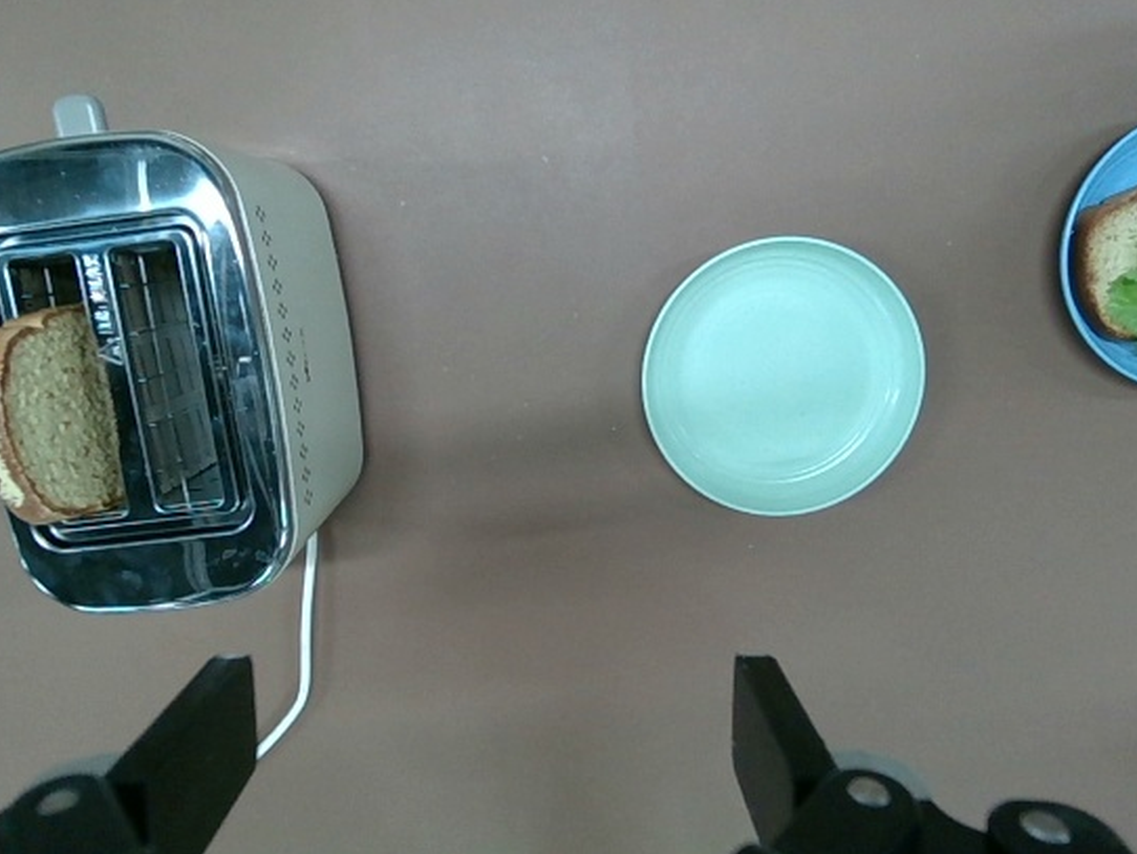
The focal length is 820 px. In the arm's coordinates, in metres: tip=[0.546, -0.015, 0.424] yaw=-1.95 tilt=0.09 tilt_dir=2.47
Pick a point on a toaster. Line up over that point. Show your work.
Toaster: pixel (194, 250)
Going straight down, the gripper lands at: (549, 347)
Error right in the image: about -0.171 m
Error up in the image: about 0.080 m
Image right, in the arm's axes = (cos(yaw), sin(yaw)) = (cos(-1.95), sin(-1.95)) = (-0.370, -0.929)
Image up, in the arm's axes = (-sin(yaw), cos(yaw)) = (0.929, -0.370)
Move = error right * image right + error up * image up = -0.171 * (-0.370, -0.929) + 0.080 * (0.929, -0.370) = (0.138, 0.129) m
New position = tip + move = (0.546, -0.015) + (0.138, 0.129) = (0.684, 0.114) m
Distance to move = sqrt(0.138^2 + 0.129^2) = 0.189 m
Already lined up (within 0.02 m)? 0.189 >= 0.02, so no
